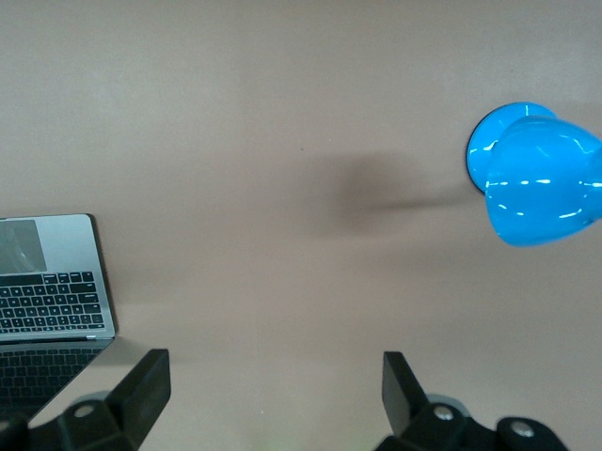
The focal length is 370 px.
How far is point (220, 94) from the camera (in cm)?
51.4
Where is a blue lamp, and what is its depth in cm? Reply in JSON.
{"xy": [533, 163], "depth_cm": 30.0}
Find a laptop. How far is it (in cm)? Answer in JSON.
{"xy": [57, 321], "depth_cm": 59.0}
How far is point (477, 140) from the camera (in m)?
0.53
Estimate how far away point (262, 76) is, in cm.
50.9
